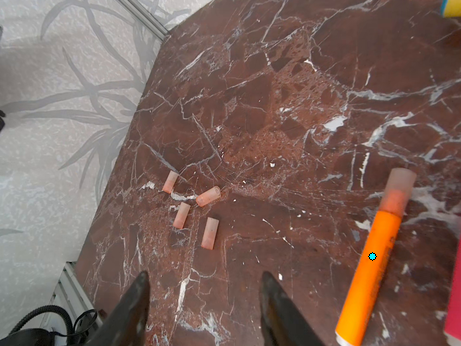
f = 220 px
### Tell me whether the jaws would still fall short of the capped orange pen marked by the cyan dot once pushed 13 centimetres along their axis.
Nope.

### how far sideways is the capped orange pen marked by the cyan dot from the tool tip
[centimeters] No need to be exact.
13 right

